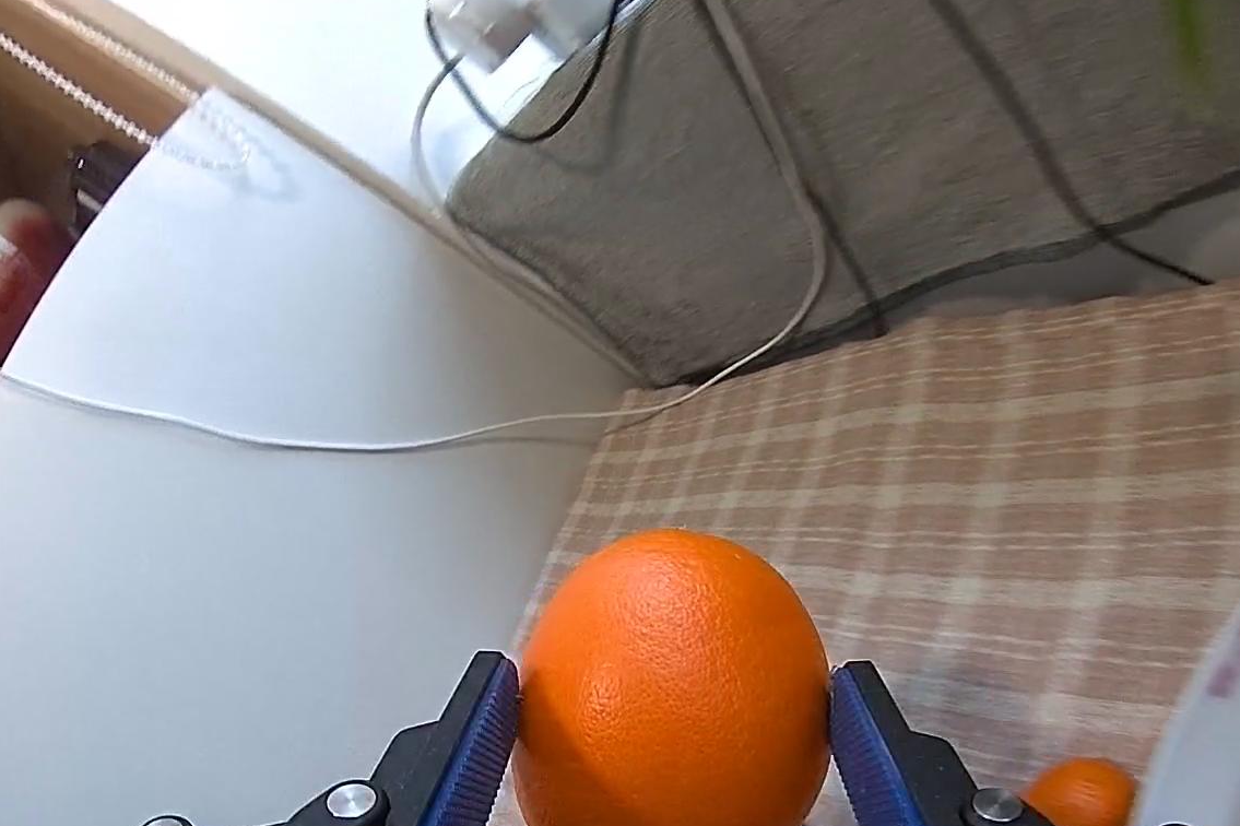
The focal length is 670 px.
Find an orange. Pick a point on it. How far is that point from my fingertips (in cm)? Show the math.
Where the fingertips would meet: at (672, 686), depth: about 12.9 cm
Orange: at (671, 755), depth: about 10.2 cm
Ahead = object depth - fingertip depth = 10.2 - 12.9 = -2.7 cm
Right of the fingertips: about 0.0 cm
Down from the fingertips: about 0.4 cm
Straight-line distance = sqrt(ahead^2 + right^2 + down^2) = sqrt((-2.7)^2 + 0.0^2 + 0.4^2) = 2.7 cm
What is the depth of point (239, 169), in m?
0.331
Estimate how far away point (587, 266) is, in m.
0.395
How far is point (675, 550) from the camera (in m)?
0.129
